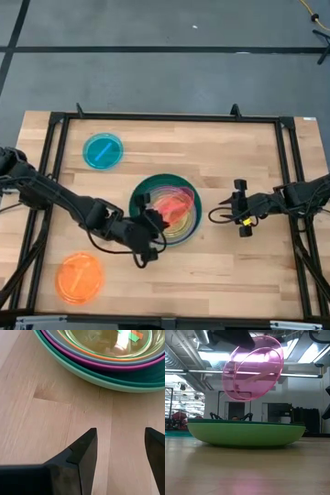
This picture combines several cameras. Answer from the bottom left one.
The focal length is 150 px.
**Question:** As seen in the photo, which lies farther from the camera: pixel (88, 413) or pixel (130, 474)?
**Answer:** Pixel (88, 413) is further away.

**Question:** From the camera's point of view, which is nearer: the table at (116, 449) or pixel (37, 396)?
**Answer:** The table at (116, 449) is nearer the lens.

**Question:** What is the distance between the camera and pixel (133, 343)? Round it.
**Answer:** About 0.20 meters from the camera.

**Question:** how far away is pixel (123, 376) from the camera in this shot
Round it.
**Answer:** 0.17 meters, roughly.

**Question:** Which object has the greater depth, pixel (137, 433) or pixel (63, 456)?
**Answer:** Pixel (137, 433) is further away.

